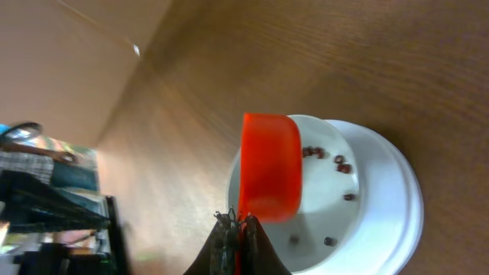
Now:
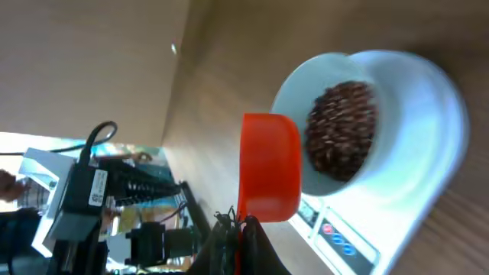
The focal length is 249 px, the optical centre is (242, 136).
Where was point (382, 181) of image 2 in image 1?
[339, 262]
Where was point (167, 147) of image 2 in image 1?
[101, 151]
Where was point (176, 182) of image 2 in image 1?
[102, 195]
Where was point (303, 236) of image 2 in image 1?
out of view
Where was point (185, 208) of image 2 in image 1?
[104, 230]
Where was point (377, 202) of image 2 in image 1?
out of view
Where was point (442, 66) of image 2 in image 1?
[407, 155]
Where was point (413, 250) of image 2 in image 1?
out of view
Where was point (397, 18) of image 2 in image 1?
[373, 96]
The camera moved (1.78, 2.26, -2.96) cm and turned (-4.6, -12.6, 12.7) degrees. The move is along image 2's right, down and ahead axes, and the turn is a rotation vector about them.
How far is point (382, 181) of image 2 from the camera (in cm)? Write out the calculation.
In image 1: (339, 262)
Lens distortion: small
With the camera's turn undone = (339, 262) rotated by (4.6, 12.6, -12.7) degrees = (431, 220)
Shift in x = 431 − 382 = 49 px
Pixels from centre = 431 − 242 = 189 px
Depth = (focal length × move right − pixels from centre × move ahead) / shift = (249 × 1.78 − 189 × (-2.96)) / 49 = (443.22 − (-559.44)) / 49 = 1002.66 / 49 = 20.5 cm
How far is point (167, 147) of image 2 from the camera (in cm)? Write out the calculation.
In image 1: (101, 151)
Lens distortion: small
With the camera's turn undone = (101, 151) rotated by (4.6, 12.6, -12.7) degrees = (170, 153)
Shift in y = 153 − 147 = 6 px, too small to triangulate
Depth ≈ 92.8 cm
